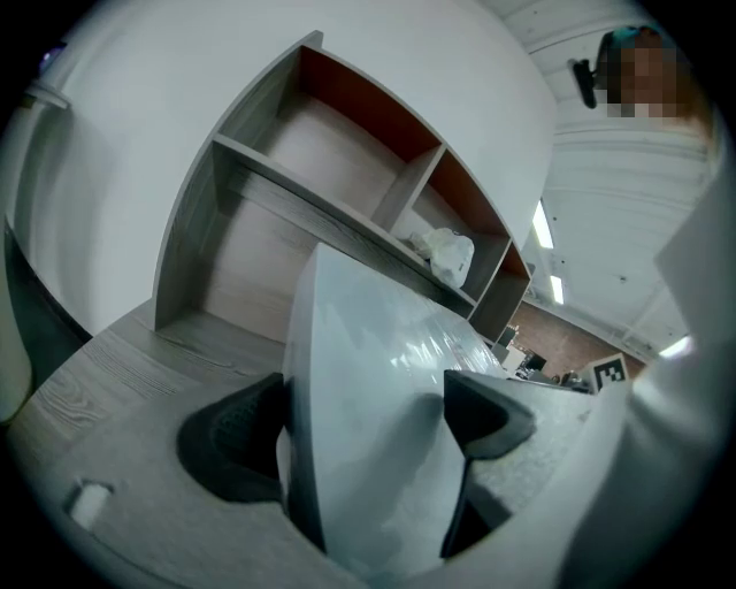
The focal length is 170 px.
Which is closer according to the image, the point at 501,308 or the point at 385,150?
the point at 385,150

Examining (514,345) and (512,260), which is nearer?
(512,260)

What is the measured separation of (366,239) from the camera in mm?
373

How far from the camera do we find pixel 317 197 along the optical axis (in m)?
0.23

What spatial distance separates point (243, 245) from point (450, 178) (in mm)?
466

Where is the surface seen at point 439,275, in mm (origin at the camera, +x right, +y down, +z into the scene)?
(134, -33, 312)

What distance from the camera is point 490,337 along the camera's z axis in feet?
1.79

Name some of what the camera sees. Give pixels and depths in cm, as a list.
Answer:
- board (368, 392): 7.3 cm

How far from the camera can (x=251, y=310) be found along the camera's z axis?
0.36m

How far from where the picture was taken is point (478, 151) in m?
0.40

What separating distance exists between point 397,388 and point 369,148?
17.38 inches

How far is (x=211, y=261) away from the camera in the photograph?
0.29m

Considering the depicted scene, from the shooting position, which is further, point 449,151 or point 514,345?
point 514,345

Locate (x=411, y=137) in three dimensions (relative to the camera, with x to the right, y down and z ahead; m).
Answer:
(0.083, -0.303, 0.266)

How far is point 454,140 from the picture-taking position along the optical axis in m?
0.37

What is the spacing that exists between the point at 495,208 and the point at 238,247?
1.875ft

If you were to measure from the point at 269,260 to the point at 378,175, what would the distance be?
12.06 inches

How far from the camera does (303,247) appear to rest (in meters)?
0.35
